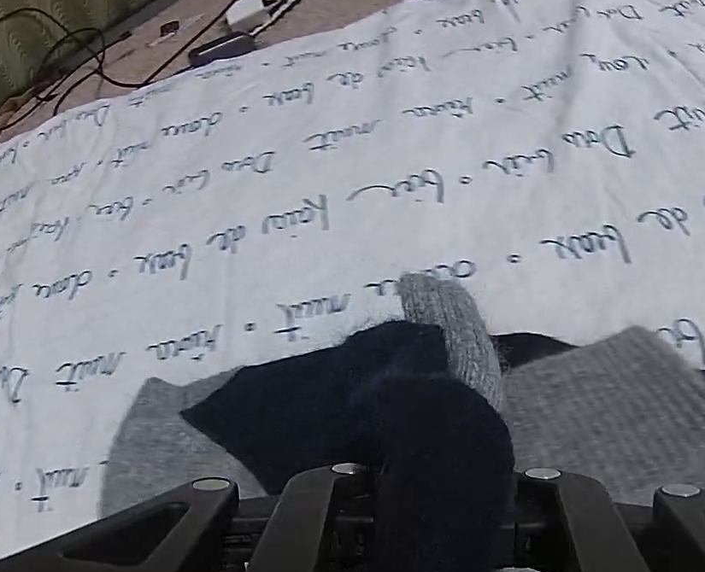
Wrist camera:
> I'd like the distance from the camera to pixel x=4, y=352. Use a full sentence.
Along the camera's viewing axis, pixel x=4, y=352 is 0.341 m out.
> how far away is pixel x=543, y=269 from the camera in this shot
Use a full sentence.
From the lens, pixel x=543, y=269 is about 0.269 m away.
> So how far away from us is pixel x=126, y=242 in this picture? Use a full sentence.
The camera sees pixel x=126, y=242 at a depth of 0.374 m.
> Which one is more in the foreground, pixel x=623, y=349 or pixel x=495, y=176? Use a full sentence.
The nearer to the camera, of pixel x=623, y=349 and pixel x=495, y=176, is pixel x=623, y=349.
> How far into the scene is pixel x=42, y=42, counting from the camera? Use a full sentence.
In camera coordinates, pixel x=42, y=42 has a depth of 0.791 m.
